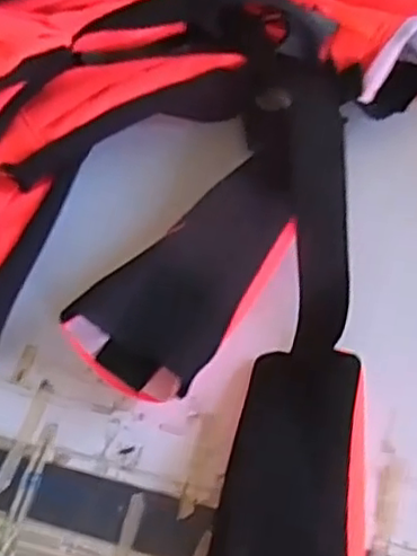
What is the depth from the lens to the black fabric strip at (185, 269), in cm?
51.1
